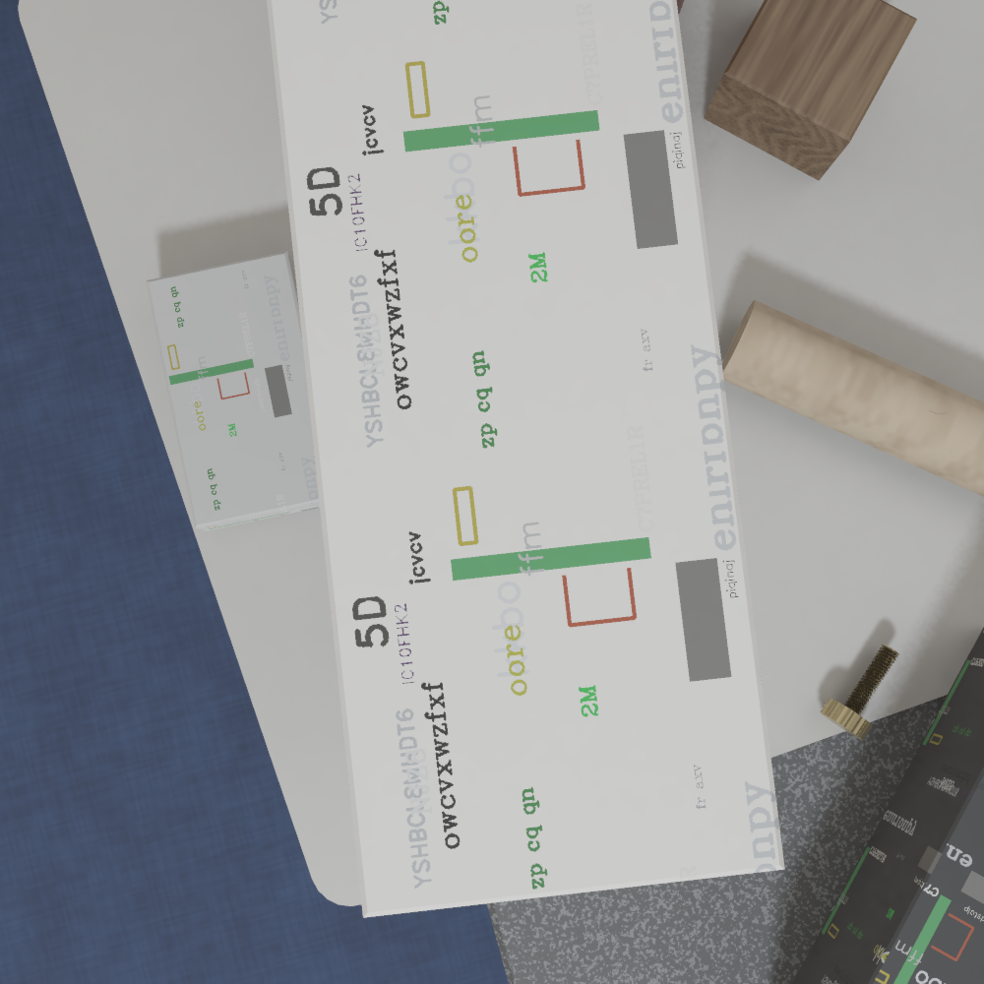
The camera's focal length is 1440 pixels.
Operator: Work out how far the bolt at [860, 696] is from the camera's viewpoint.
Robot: 413mm
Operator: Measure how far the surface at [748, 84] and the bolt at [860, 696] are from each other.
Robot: 176mm
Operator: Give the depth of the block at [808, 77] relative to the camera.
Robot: 395mm
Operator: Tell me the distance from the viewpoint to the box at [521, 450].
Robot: 206mm
